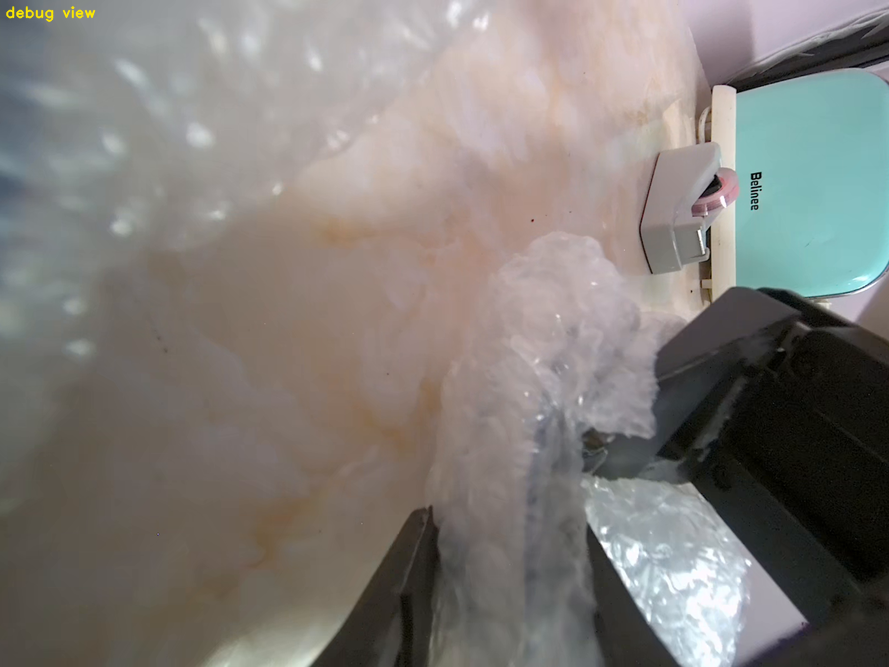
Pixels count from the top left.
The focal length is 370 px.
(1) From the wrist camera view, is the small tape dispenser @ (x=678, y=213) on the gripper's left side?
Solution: No.
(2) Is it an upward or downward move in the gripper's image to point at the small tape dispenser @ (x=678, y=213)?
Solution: Up from the camera's view.
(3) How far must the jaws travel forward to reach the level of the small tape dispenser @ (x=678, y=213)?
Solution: Approx. 10 in.
